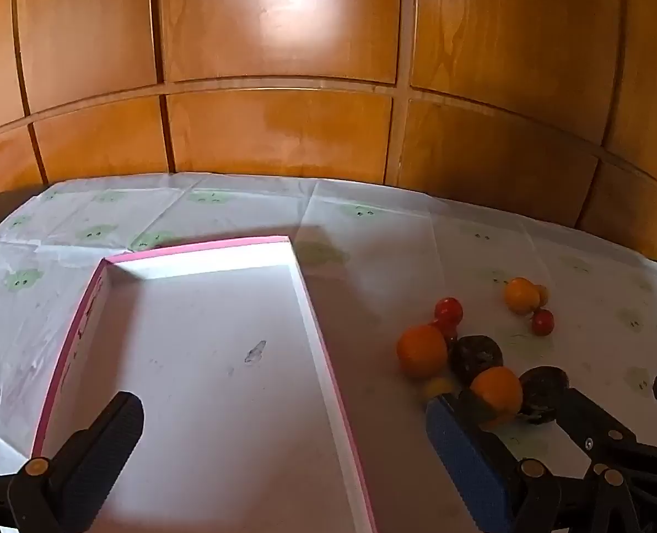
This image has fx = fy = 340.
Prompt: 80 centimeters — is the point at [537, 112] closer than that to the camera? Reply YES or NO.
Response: YES

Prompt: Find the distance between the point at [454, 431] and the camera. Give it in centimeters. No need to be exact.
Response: About 8 centimeters.

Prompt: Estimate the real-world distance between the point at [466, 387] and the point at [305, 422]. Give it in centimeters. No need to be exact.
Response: It comes to 12 centimeters.

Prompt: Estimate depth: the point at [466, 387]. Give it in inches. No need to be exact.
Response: 9 inches or so.

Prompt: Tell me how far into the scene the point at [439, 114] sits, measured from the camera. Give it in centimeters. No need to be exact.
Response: Somewhere near 45 centimeters.

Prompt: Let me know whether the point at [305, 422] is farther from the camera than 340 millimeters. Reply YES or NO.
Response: NO

